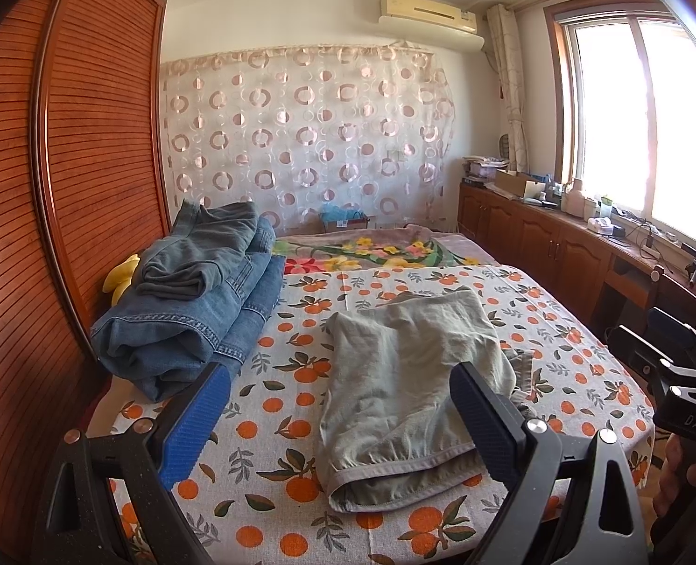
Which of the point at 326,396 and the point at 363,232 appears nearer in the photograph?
the point at 326,396

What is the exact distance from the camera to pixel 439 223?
2264 millimetres

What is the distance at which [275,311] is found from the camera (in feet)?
1.380

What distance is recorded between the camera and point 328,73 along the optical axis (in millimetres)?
1685

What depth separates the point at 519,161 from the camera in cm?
173.6

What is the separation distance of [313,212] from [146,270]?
1.931 m

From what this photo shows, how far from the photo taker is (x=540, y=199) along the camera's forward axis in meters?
1.519

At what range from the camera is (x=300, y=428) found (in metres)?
0.245

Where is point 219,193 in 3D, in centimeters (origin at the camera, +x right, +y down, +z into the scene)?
(-95.9, -67.4, 194.7)

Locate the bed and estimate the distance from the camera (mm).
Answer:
[270, 513], 165 mm

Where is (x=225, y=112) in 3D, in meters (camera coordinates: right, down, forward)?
(-0.867, -1.236, 1.690)

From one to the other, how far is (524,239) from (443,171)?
0.887 metres

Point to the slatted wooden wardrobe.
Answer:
(89, 163)

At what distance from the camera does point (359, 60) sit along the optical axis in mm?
1666

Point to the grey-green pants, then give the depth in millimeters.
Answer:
(406, 386), 272 millimeters

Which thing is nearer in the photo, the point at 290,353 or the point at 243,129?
the point at 290,353

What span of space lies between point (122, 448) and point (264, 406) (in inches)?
9.18

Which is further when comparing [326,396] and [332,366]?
[332,366]

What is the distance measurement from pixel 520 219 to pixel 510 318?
148.5 cm

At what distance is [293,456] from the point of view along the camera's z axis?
0.217 meters
